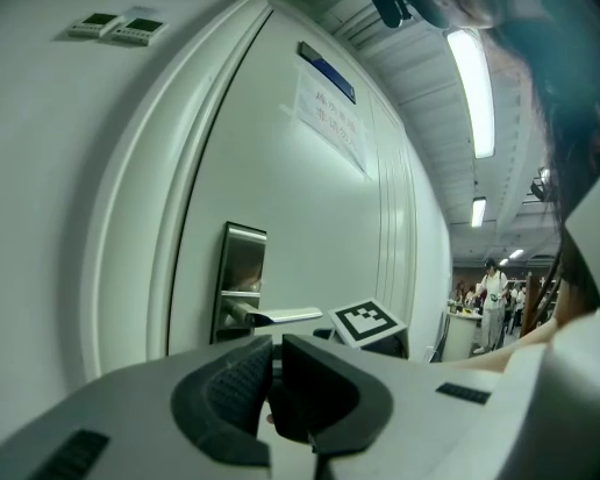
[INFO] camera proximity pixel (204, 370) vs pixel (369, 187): Pixel (204, 370)
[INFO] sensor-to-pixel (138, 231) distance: 15.9 centimeters
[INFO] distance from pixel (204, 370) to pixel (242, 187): 26.2 centimeters
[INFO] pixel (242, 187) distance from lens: 26.9 centimeters
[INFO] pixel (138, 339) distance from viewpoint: 14.4 centimeters
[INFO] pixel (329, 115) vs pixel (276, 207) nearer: Pixel (276, 207)
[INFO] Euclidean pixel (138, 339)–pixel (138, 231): 13.8 centimeters
